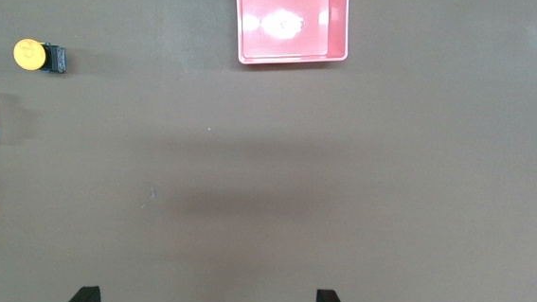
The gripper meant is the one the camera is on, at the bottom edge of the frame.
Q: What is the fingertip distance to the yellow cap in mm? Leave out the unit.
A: 445
